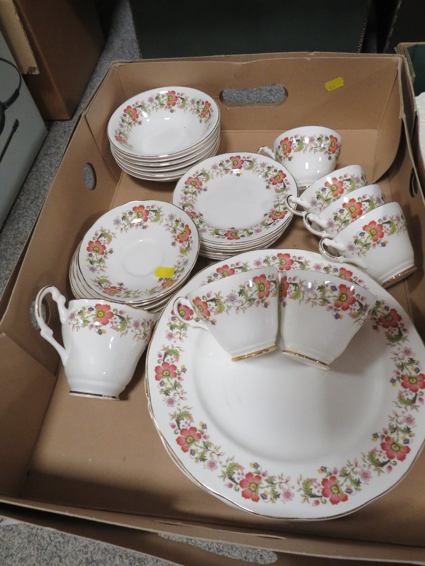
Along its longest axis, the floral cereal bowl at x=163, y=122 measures 0.144 metres.
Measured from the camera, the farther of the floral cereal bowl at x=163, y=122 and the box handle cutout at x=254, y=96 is the box handle cutout.
